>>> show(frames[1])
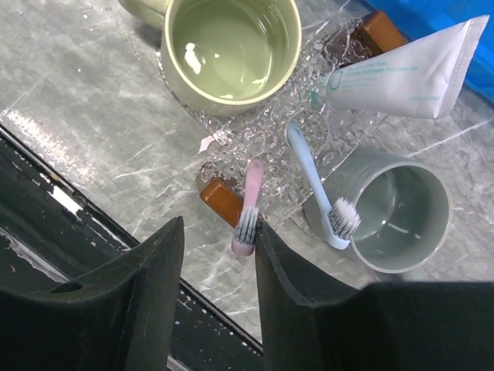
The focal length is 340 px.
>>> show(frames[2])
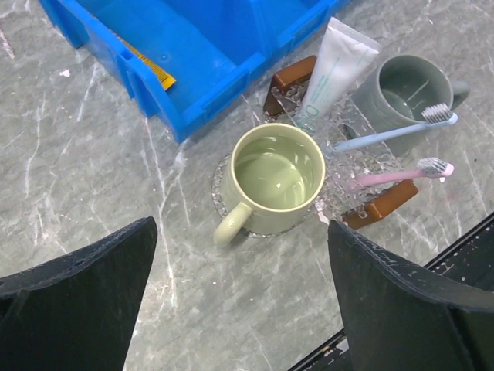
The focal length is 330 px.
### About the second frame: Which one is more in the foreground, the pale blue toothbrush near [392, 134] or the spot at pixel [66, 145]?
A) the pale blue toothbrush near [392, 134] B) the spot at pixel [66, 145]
A

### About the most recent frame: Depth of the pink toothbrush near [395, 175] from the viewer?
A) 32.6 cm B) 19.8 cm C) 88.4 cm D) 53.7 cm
A

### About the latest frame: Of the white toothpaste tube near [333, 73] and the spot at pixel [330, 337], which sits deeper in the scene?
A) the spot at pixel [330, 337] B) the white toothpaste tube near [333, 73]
A

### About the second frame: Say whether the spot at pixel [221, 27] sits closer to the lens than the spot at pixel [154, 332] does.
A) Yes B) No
B

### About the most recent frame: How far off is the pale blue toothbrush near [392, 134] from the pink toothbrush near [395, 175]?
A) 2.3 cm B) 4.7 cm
B

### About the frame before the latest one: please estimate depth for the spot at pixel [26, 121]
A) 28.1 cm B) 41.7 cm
A

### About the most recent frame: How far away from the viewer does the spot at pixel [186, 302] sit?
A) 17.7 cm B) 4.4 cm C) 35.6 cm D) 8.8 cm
C

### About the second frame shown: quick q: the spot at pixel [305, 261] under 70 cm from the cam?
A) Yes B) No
A

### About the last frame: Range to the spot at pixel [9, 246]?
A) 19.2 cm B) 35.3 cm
B

